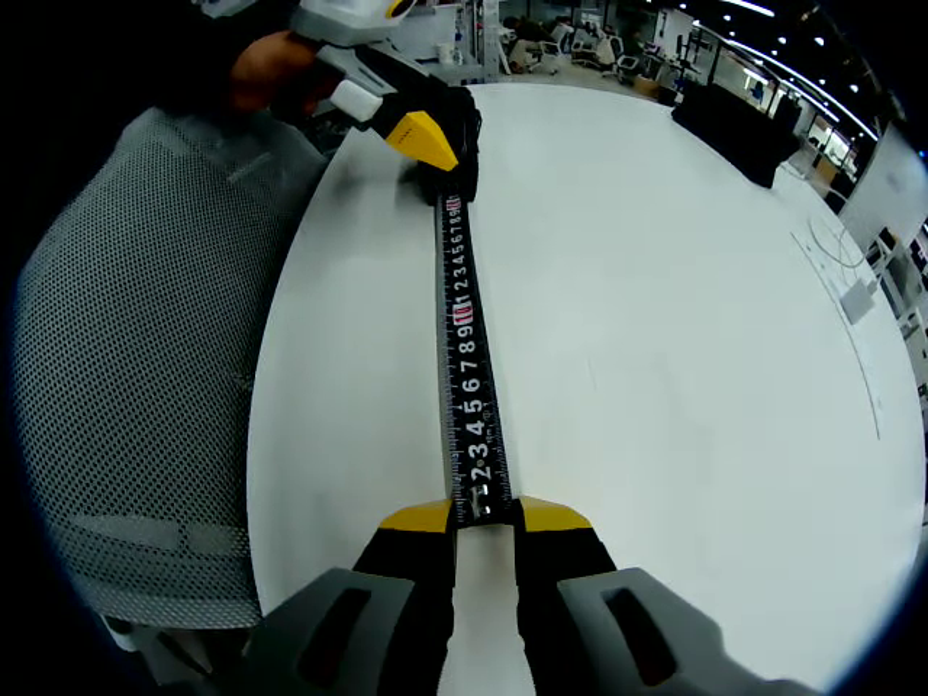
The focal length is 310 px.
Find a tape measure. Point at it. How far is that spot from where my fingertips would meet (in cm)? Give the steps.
Where the fingertips would meet: pixel (484, 497), depth ≈ 12.5 cm
Tape measure: pixel (474, 450), depth ≈ 12.6 cm
Forward = object depth − fingertip depth = 12.6 − 12.5 = 0.1 cm
Right of the fingertips ≈ -0.4 cm
Down from the fingertips ≈ -2.2 cm
Distance = √(forward² + right² + down²) = √(0.1² + (-0.4)² + (-2.2)²) = 2.2 cm
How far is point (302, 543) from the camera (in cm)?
11.5
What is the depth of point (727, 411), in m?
0.133
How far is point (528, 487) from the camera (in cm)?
12.6
